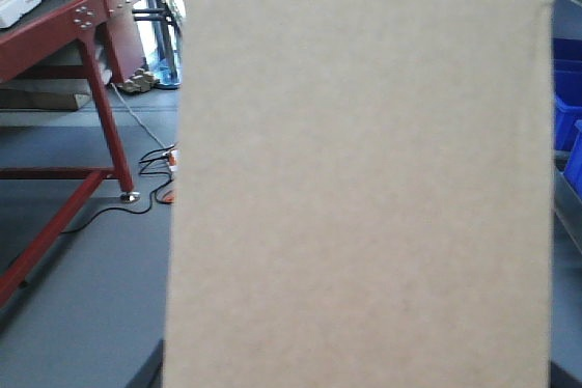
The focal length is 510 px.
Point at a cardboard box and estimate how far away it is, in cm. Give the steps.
Pixel: (359, 250)
Edges: (171, 245), (551, 252)
Apparent size = sqrt((551 - 171)**2 + (252 - 245)**2) = 380 px
True size ~ 5.3 cm
Distance = focal length * true size / apparent size = 510 * 5.3 / 380 = 7.1 cm
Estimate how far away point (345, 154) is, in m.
0.073
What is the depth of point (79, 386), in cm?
114.5
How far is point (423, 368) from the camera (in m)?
0.071
